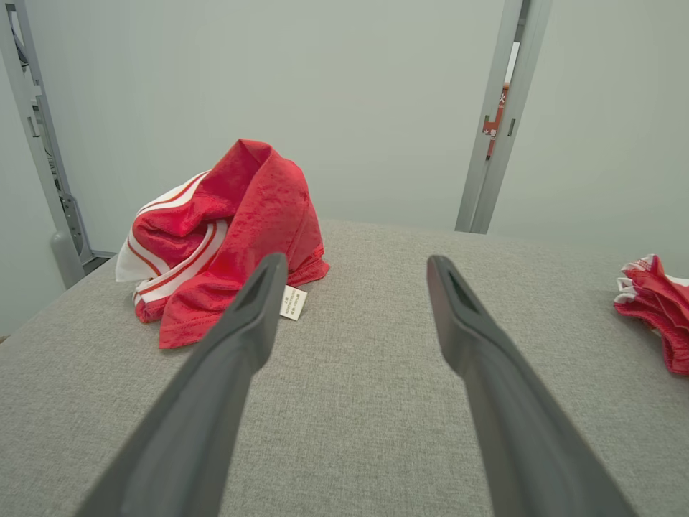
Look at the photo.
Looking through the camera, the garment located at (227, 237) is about 0.28 m away.
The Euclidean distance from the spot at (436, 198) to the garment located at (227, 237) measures 0.60 m.
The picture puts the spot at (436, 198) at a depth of 0.79 m.
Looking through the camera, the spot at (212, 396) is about 0.07 m away.
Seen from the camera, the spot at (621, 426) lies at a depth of 0.24 m.
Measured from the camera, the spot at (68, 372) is 0.26 m away.
